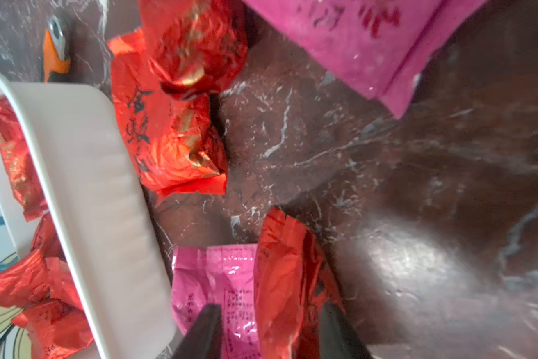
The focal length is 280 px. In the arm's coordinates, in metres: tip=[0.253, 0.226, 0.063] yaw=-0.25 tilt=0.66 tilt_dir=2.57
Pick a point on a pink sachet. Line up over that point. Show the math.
Pink sachet: at (222, 285)
Where the gripper would land: (303, 281)
Error right in the image ≈ -0.055 m
Error up in the image ≈ -0.033 m
Image right, in the arm's axes = (cos(yaw), sin(yaw)) = (cos(-0.25), sin(-0.25)) = (0.969, -0.247)
Image up, in the arm's axes = (-sin(yaw), cos(yaw)) = (0.247, 0.969)
Move = error right × image right + error up × image up = -0.055 × (0.969, -0.247) + (-0.033) × (0.247, 0.969) = (-0.061, -0.018) m
New position = tip + move = (0.253, 0.226) + (-0.061, -0.018) = (0.192, 0.208) m
Length of the move = √((-0.061)² + (-0.018)²) = 0.064 m
Lined up before moving (within 0.02 m)? 0.064 ≥ 0.02, so no
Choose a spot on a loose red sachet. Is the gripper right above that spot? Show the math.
Loose red sachet: at (287, 293)
Where the gripper would land: (303, 281)
Error right in the image ≈ -0.005 m
Error up in the image ≈ -0.005 m
Image right, in the arm's axes = (cos(yaw), sin(yaw)) = (cos(-0.25), sin(-0.25)) = (0.969, -0.247)
Image up, in the arm's axes = (-sin(yaw), cos(yaw)) = (0.247, 0.969)
Move = error right × image right + error up × image up = -0.005 × (0.969, -0.247) + (-0.005) × (0.247, 0.969) = (-0.006, -0.004) m
New position = tip + move = (0.253, 0.226) + (-0.006, -0.004) = (0.247, 0.222) m
Length of the move = √((-0.006)² + (-0.004)²) = 0.007 m
Lined up (within 0.02 m)? 0.007 < 0.02, so yes
